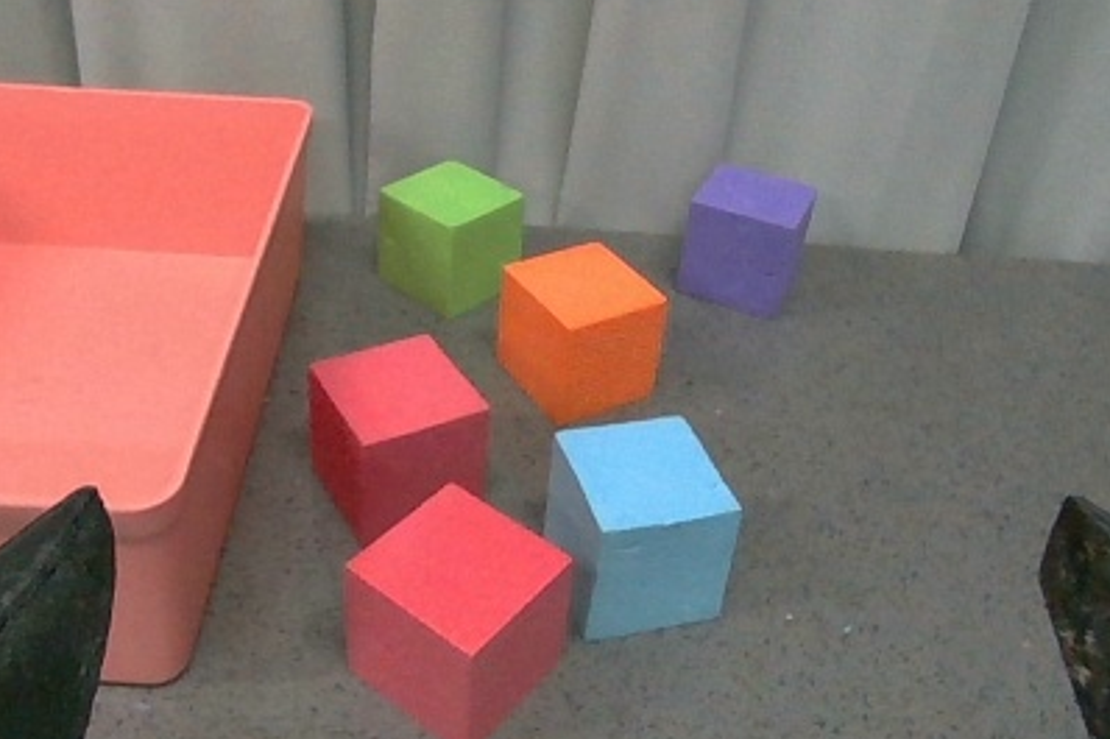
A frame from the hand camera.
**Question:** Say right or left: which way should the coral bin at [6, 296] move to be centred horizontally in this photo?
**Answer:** right

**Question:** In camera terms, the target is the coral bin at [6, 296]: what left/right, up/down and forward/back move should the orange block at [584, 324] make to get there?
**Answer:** left 31.4cm, up 1.6cm, forward 9.3cm

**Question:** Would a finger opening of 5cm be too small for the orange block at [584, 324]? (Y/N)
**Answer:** Y

